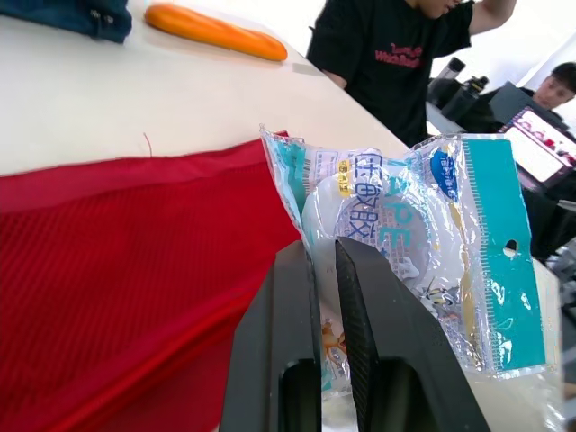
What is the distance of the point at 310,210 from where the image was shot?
10.8 cm

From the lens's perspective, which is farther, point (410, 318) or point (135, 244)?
point (135, 244)

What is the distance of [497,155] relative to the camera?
13.2 centimetres

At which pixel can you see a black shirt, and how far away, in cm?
(395,53), 91.8 cm

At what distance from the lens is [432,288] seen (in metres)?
0.112

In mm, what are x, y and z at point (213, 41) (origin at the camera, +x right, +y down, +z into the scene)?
(-114, -263, 529)

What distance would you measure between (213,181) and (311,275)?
0.221 metres

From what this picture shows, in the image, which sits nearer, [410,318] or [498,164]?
[410,318]

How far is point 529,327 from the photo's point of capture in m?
0.112

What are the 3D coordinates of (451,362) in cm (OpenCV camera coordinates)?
(2.8, 2.5, 6.0)

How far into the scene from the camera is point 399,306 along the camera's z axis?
6.7 centimetres

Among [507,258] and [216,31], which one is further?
[216,31]

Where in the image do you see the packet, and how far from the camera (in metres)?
(424, 234), 0.113 metres

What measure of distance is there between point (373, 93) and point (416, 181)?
36.03 inches

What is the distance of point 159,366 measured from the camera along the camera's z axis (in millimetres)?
159

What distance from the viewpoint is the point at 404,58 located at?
36.75 inches

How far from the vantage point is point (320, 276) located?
0.105m

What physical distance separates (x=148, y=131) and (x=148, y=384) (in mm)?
215

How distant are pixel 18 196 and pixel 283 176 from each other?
0.518ft
